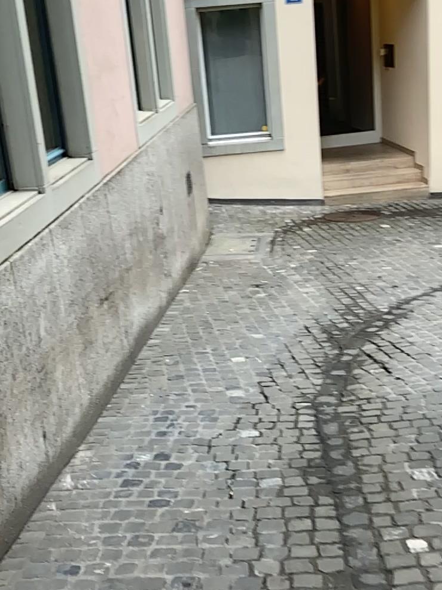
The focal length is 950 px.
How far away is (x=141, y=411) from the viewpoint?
4960mm

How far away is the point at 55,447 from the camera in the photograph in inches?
167

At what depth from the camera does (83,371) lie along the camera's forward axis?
4.81m

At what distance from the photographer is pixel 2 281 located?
381 centimetres

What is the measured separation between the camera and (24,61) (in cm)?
440

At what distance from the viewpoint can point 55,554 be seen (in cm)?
346

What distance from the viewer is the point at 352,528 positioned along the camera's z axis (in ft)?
11.5
